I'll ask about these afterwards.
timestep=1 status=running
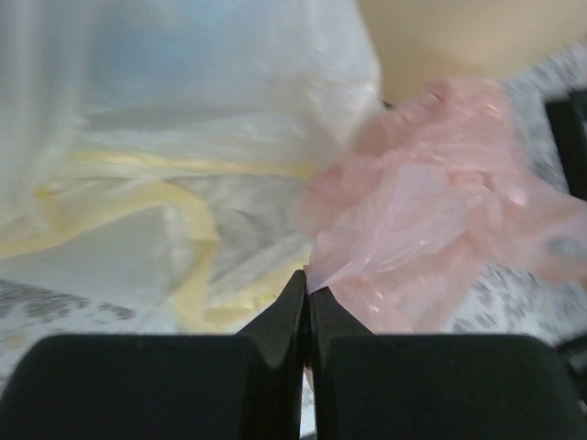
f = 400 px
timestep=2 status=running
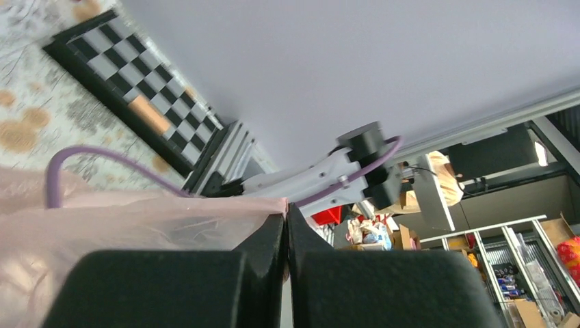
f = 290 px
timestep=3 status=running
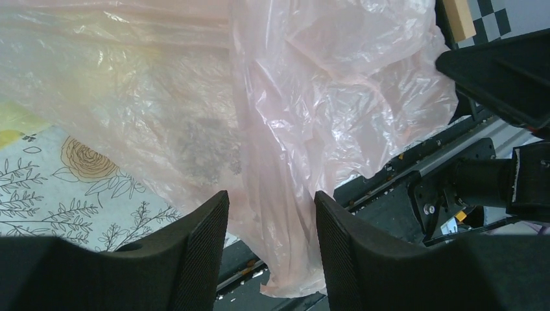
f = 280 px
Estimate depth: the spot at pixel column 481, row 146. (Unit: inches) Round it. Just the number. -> 17
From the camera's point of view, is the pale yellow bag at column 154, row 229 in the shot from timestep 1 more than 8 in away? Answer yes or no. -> yes
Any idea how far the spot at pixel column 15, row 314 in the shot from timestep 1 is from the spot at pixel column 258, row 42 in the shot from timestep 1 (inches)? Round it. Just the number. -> 11
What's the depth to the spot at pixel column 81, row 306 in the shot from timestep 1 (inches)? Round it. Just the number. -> 14
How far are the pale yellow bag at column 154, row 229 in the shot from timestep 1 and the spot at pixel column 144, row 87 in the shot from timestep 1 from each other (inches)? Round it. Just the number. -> 6
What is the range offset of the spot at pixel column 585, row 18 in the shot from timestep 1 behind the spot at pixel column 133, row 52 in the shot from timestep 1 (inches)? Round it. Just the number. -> 3
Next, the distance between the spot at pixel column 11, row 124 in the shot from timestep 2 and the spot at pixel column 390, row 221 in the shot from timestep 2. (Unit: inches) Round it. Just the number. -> 156
